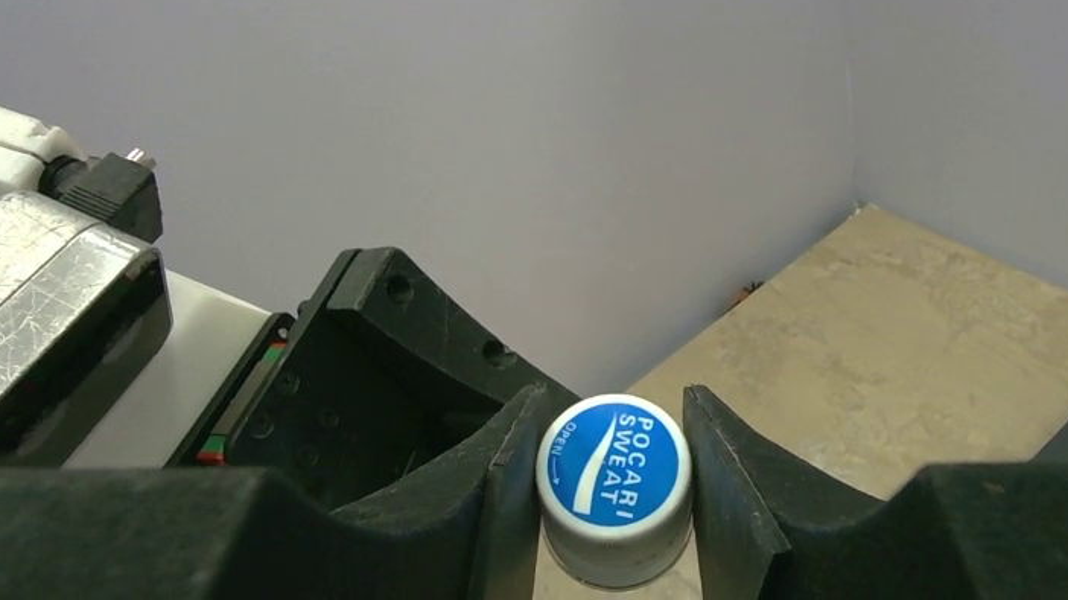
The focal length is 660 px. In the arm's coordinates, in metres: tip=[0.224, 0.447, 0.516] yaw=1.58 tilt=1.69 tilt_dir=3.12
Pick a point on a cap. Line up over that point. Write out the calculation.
Cap: pixel (612, 477)
Spot straight below the gripper: below the image
Gap right in the image ≈ 0.001 m
Gap up in the image ≈ -0.024 m, ignoring height (the point only appears above the landing spot because of the viewpoint)
Image right, in the arm's axes = (cos(yaw), sin(yaw)) = (cos(1.58), sin(1.58)) = (-0.009, 1.000)
Image up, in the arm's axes = (-sin(yaw), cos(yaw)) = (-1.000, -0.009)
Move = gap right × image right + gap up × image up = 0.001 × (-0.009, 1.000) + (-0.024) × (-1.000, -0.009) = (0.024, 0.001) m
New position = tip + move = (0.224, 0.447) + (0.024, 0.001) = (0.248, 0.448) m
Length of the move = √(0.024² + 0.001²) = 0.024 m
Lined up before the move (within 0.02 m)? 0.024 ≥ 0.02, so no
